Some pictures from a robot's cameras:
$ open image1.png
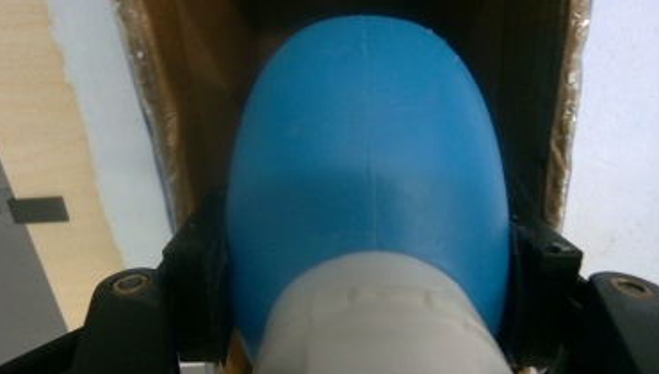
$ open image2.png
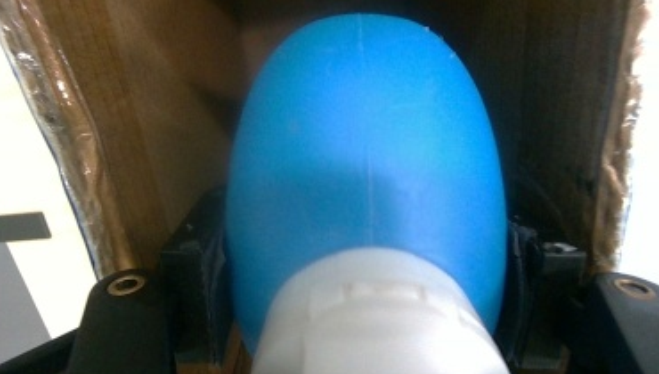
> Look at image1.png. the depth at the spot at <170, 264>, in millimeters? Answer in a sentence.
It's roughly 72 mm from the lens.
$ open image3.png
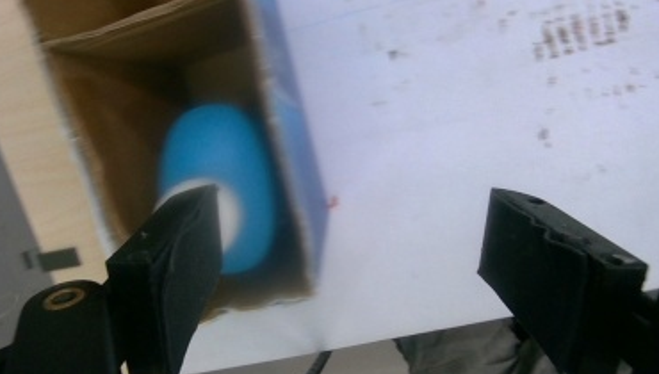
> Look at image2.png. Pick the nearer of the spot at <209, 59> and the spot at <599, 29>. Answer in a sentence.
The spot at <599, 29> is closer to the camera.
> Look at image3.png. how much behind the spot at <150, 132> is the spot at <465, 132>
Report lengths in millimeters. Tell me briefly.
Estimated 88 mm.
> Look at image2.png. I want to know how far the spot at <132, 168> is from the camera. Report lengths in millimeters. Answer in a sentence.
I'd say 86 mm.
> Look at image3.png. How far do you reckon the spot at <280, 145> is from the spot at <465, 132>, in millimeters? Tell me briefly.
Estimated: 212 mm.
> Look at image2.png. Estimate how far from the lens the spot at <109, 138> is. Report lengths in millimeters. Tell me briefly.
Looks like 77 mm.
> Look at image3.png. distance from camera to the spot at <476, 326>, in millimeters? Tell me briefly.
About 492 mm.
